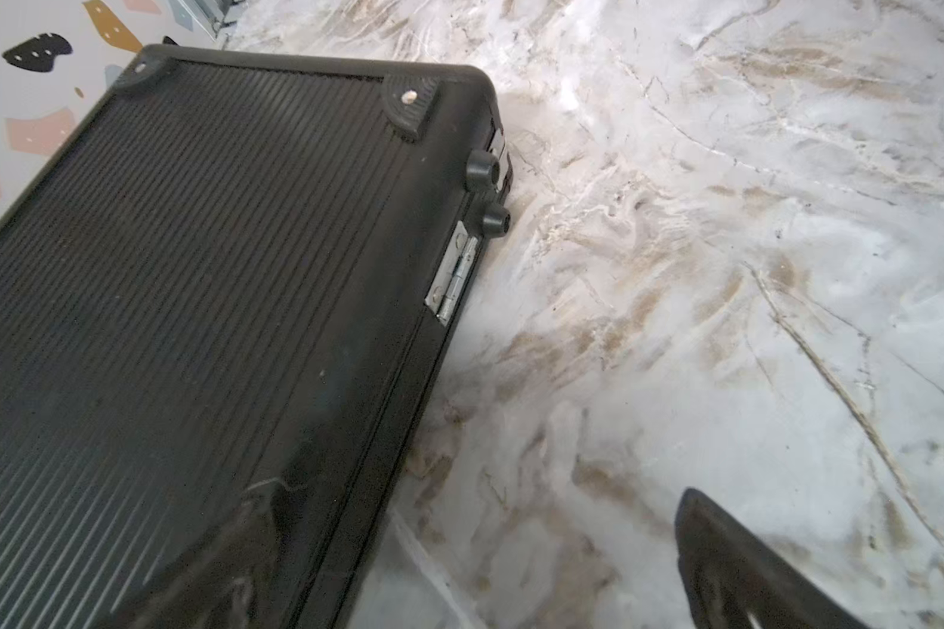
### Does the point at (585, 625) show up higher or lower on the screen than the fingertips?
Lower

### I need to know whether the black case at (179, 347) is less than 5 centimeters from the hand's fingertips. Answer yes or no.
No

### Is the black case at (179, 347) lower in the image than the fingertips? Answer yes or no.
No

